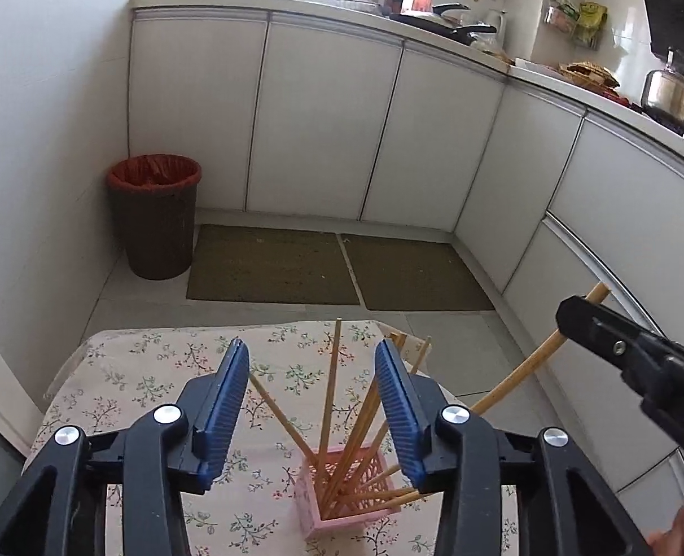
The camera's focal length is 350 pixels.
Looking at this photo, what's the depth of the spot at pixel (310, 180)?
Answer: Estimated at 1101 millimetres.
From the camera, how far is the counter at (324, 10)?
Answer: Somewhere near 746 millimetres.
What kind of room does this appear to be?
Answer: It looks like a kitchen, with cabinets running along the walls beneath a worktop.
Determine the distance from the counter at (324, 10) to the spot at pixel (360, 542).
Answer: I'd say 1112 millimetres.
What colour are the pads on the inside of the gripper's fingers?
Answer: Blue
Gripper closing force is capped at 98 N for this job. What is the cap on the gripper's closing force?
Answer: The closing force is capped at 98 N.
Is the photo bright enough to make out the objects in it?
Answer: Yes, the scene is evenly lit and the objects are easy to make out.
